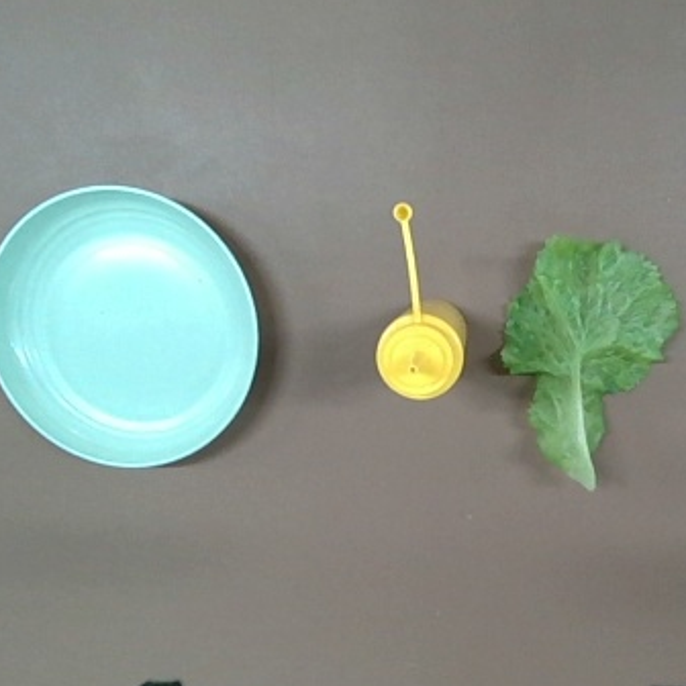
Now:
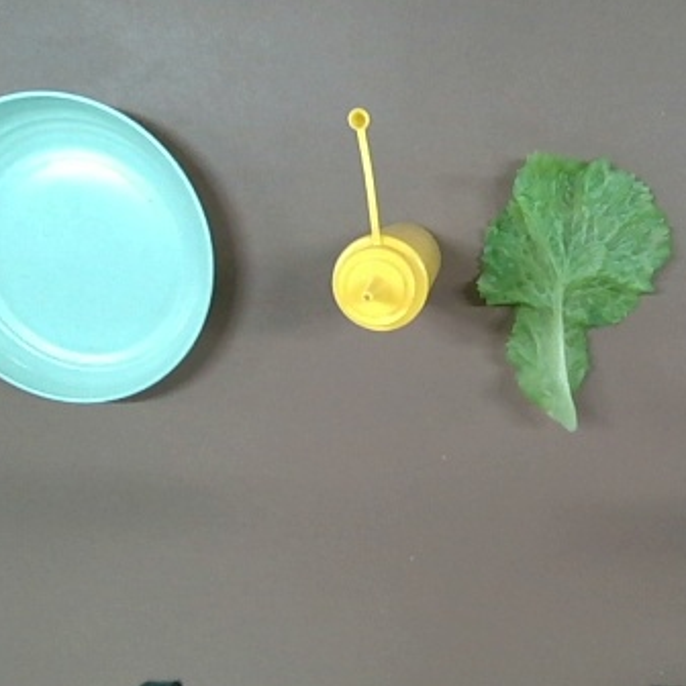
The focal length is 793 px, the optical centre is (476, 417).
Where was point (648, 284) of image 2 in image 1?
[658, 354]
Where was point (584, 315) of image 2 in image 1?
[600, 382]
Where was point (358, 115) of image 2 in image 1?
[402, 208]
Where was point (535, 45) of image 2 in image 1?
[552, 142]
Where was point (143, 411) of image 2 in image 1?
[188, 474]
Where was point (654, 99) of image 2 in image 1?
[660, 187]
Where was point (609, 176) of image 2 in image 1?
[621, 256]
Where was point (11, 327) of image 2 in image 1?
[66, 398]
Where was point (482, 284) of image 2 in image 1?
[506, 355]
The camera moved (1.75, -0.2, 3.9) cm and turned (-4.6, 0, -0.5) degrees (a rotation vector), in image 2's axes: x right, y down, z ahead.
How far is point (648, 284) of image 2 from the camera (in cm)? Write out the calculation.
In image 1: (658, 354)
Lens distortion: small
Without the rotation = (658, 354) rotated by (4.6, 0, 0.5) degrees = (661, 291)
Parallax in x = 661 - 648 = 13 px
Pixels from centre = 661 - 476 = 185 px
Depth = (focal length * move right - pixels from centre * move ahead) / parallax = (793 * 1.75 - 185 * 3.9) / 13 = (1387.75 - 721.5) / 13 = 666.25 / 13 = 51.2 cm
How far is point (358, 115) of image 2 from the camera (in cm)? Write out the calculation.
In image 1: (402, 208)
Lens distortion: small
Without the rotation = (402, 208) rotated by (4.6, 0, 0.5) degrees = (402, 138)
Parallax in x = 402 - 358 = 44 px
Pixels from centre = 402 - 476 = -74 px
Depth = (focal length * move right - pixels from centre * move ahead) / parallax = (793 * 1.75 - (-74) * 3.9) / 44 = (1387.75 - (-288.6)) / 44 = 1676.35 / 44 = 38.1 cm
